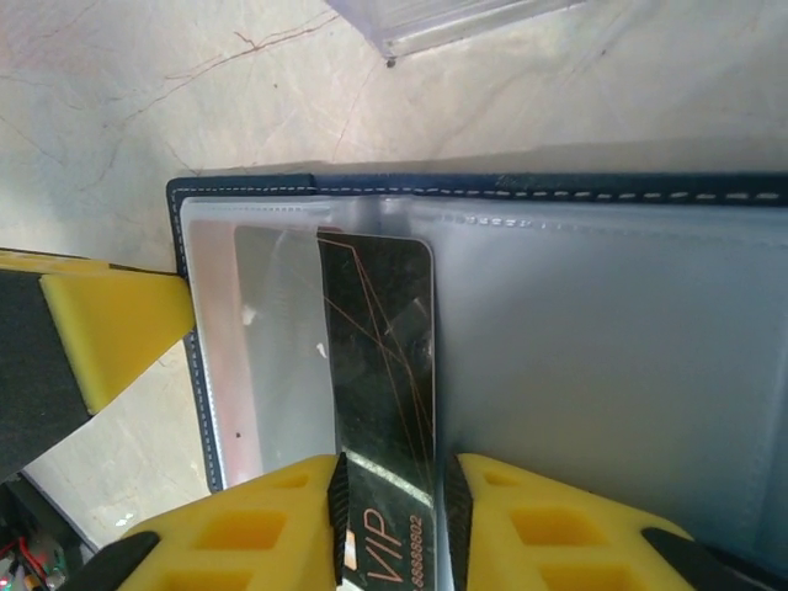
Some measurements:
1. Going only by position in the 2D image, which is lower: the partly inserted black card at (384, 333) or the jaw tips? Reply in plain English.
In the 2D image, the jaw tips appear lower than the partly inserted black card at (384, 333).
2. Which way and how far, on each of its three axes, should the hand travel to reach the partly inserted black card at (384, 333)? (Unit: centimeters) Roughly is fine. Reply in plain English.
Go 0 cm left, 2 cm up and 2 cm forward.
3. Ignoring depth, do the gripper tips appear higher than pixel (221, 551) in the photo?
Yes.
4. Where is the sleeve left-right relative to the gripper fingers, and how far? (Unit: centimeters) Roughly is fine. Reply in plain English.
4 cm left.
